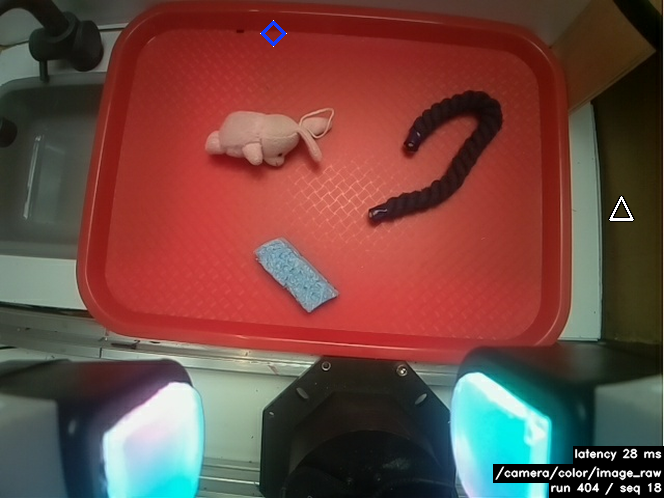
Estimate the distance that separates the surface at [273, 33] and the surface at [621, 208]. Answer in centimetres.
34.9 cm.
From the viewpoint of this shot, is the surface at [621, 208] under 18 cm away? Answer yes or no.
No.
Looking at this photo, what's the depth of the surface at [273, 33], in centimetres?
31.3 cm.
